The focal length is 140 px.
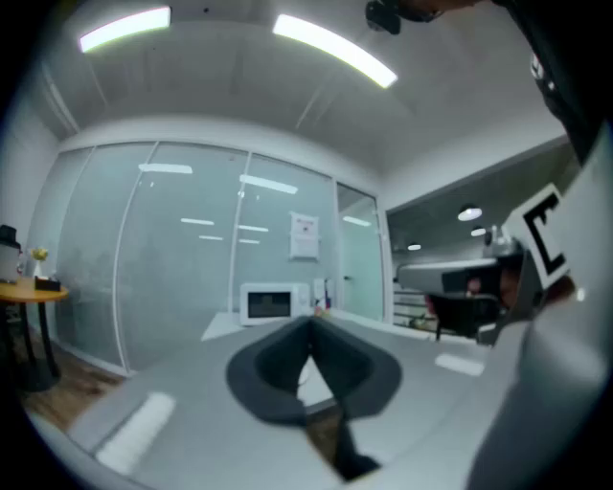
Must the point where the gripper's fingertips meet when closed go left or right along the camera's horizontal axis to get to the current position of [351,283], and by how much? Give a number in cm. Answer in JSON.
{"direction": "right", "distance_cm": 61.0}

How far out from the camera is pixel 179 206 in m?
0.976

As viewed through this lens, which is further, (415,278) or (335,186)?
(335,186)

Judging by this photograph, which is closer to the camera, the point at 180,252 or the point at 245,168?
the point at 180,252

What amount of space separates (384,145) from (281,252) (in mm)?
2848

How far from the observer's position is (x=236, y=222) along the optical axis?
3.858 feet

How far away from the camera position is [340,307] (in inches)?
57.53

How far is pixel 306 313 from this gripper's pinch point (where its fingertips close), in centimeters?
83.7

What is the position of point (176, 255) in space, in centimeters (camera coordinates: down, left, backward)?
(7.7, 104.4, -92.0)

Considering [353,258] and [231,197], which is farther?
[353,258]

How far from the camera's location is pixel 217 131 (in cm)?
121.2

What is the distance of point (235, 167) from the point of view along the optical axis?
1250mm

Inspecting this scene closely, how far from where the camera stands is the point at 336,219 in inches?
64.91

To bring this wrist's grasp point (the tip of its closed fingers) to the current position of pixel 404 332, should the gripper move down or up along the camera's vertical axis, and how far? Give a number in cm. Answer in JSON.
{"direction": "down", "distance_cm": 40.9}

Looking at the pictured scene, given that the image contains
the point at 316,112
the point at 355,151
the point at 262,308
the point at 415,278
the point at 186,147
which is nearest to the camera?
the point at 415,278

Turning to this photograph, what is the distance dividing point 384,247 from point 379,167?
62.59 inches

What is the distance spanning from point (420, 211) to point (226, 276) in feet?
19.099

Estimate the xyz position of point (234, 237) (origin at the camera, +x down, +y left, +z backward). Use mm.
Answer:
(-65, 624, -1148)

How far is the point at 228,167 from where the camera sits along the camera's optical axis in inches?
48.05

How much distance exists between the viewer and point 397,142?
6.799 feet

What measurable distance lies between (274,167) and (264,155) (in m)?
0.171

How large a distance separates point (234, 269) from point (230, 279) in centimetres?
9.2

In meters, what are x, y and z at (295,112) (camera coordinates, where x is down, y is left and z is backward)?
(-2.022, 0.187, -1.729)

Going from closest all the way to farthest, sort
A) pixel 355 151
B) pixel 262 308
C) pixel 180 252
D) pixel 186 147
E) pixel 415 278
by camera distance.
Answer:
pixel 415 278
pixel 262 308
pixel 180 252
pixel 186 147
pixel 355 151

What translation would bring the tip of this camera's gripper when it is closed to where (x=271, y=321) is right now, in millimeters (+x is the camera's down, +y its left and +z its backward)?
(399, 224, -680)

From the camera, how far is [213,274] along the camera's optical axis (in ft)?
3.375

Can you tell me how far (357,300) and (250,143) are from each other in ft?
8.209
